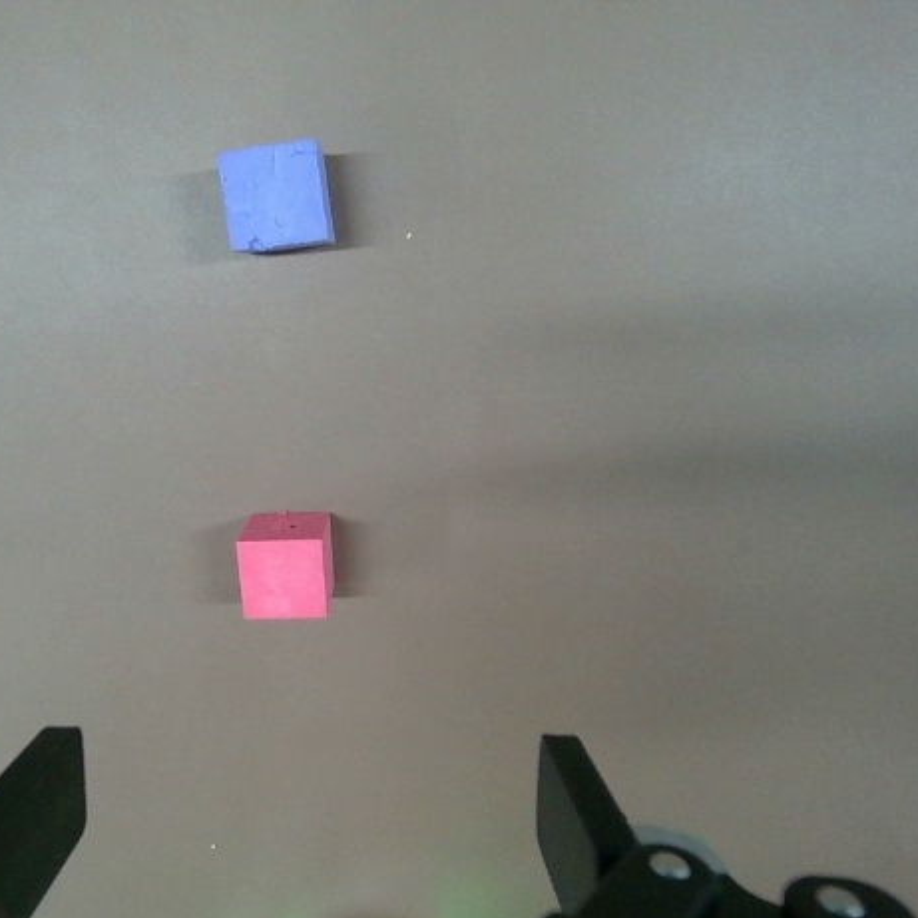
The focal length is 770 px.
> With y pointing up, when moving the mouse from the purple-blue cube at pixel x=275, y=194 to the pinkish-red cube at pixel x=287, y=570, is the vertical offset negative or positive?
negative
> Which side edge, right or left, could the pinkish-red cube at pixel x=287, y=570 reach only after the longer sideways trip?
right
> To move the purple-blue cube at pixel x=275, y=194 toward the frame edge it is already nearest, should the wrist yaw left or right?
right
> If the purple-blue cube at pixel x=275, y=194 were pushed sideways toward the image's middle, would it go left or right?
right
